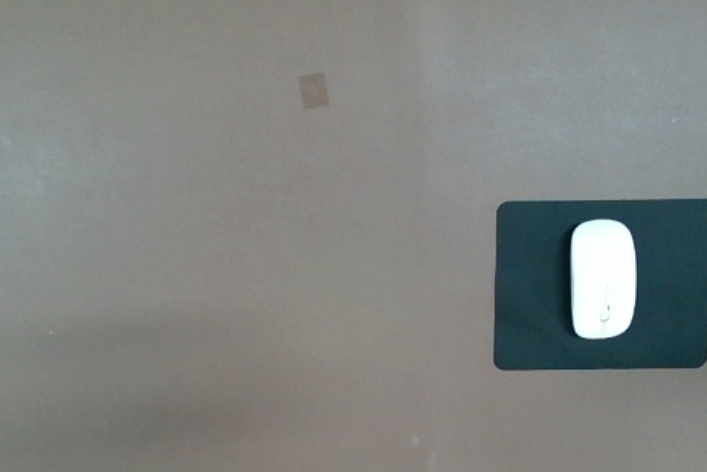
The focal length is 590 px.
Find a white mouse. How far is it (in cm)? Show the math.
Location: (603, 257)
Opposite edges: (603, 219), (603, 338)
Size in pixels = 338 - 219 = 119 px
Real size ≈ 11.1 cm
Depth = focal length · real size / size in pixels = 590 · 11.1 / 119 = 55.0 cm
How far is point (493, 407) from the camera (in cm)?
58.3
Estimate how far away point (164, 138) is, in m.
0.552
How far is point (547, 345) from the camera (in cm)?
57.2
